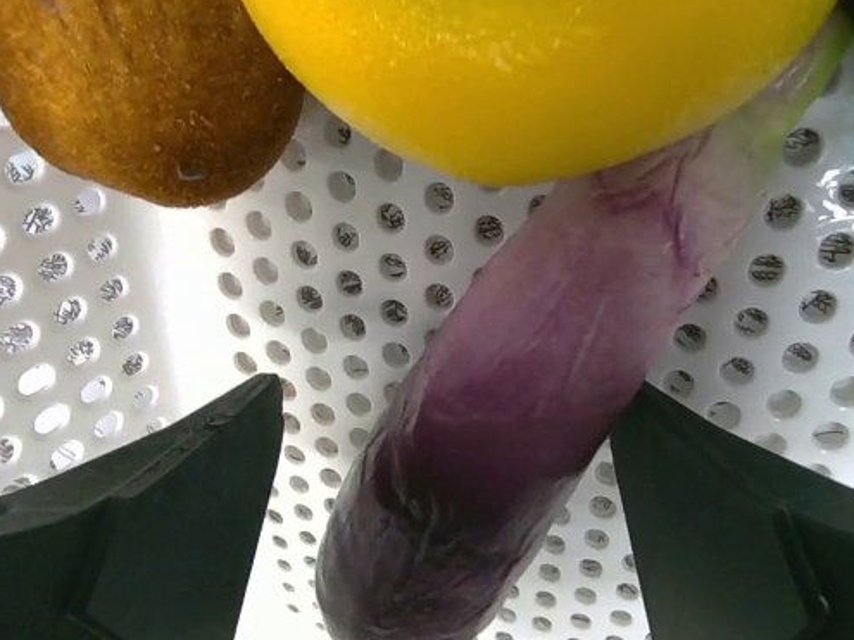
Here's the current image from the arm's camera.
The lateral move that lines the hand up with the purple eggplant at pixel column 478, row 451 is 6 mm to the right.
In this image, the basket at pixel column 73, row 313 sits on the gripper's left.
The yellow lemon lies roughly 96 mm from the fingertips.
Looking down the gripper's axis, the fingertips are behind the basket by 12 mm.
